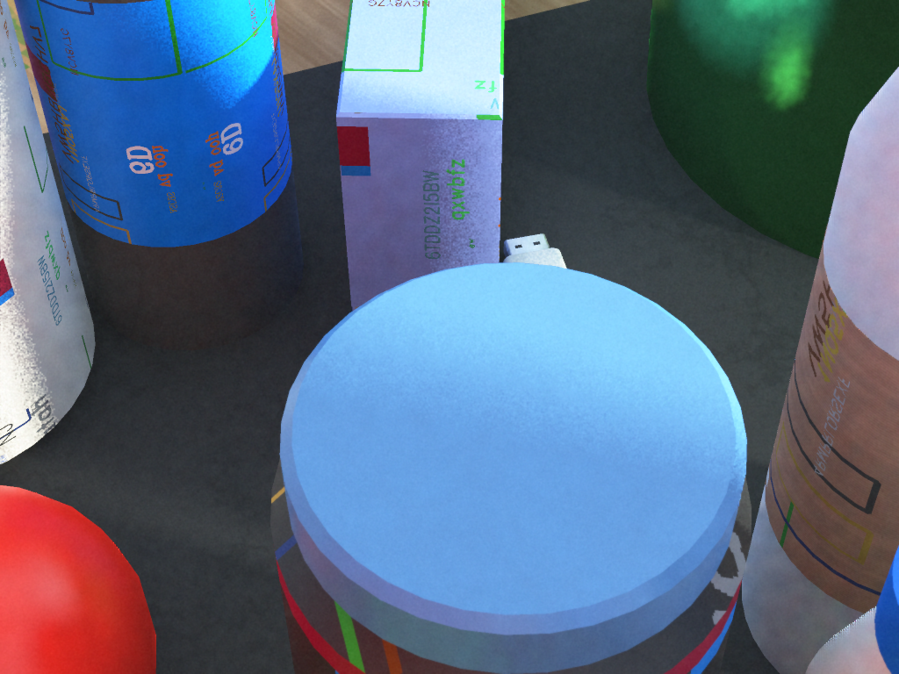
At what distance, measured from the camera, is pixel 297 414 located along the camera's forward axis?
0.808ft

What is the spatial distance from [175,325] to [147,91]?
0.080m

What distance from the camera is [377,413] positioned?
0.808 ft

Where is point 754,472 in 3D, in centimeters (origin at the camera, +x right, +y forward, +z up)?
(7.7, 40.2, -3.4)

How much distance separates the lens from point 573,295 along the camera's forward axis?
26.2cm

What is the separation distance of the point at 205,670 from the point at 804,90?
209 mm

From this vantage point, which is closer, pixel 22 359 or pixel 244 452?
pixel 22 359

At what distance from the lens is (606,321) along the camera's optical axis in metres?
0.258

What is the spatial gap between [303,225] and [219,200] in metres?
0.069

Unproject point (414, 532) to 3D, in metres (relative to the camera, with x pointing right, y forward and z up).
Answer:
(-0.005, 0.232, -0.028)

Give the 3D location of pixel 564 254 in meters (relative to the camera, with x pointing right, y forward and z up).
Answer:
(0.033, 0.453, 0.024)

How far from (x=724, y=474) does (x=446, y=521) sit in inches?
1.67

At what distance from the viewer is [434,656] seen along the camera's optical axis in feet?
0.760

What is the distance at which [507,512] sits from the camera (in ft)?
0.767

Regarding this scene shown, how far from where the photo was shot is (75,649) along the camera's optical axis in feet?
1.003

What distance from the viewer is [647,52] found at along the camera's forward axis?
1.677ft

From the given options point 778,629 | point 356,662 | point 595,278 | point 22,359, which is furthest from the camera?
point 22,359

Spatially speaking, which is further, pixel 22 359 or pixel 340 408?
pixel 22 359

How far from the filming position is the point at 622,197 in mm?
467

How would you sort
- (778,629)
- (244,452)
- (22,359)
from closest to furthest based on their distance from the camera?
(778,629), (22,359), (244,452)

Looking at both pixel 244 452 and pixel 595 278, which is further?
pixel 244 452

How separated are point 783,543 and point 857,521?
0.030 m

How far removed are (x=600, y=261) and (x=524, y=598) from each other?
0.236 metres
